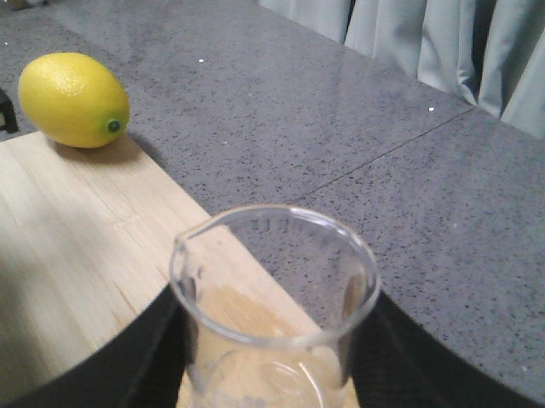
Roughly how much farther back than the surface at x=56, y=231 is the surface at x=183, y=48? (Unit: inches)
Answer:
10.5 in
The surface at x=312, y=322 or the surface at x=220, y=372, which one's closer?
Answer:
the surface at x=220, y=372
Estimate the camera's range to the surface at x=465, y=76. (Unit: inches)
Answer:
18.0 in
